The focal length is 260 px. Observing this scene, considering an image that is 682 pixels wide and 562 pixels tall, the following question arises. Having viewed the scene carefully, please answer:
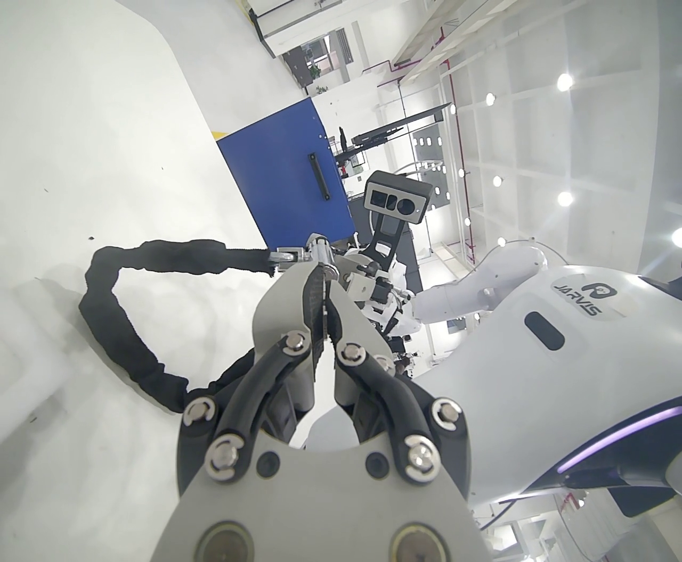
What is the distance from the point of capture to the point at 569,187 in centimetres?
399.5

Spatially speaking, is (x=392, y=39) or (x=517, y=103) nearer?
(x=517, y=103)

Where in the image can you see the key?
(320,255)

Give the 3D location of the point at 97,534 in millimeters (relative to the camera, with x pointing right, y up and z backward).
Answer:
(-154, -168, -148)

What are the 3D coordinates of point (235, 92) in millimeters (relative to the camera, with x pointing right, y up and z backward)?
(-922, 1968, -2506)

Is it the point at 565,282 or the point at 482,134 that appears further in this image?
the point at 482,134

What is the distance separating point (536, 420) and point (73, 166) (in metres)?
0.560

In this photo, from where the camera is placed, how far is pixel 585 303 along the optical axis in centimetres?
29.0

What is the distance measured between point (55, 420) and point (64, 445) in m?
0.018

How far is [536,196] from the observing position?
469.2cm

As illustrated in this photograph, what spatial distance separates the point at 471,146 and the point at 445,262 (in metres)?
2.843

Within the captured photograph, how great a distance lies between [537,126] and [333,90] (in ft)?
14.632

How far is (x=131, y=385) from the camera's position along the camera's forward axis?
0.213 meters

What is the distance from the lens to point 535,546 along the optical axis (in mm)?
4231

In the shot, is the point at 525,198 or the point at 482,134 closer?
the point at 525,198

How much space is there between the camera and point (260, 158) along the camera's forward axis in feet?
2.406

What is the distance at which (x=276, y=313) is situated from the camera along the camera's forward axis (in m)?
0.111

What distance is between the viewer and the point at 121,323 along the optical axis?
8.00 inches
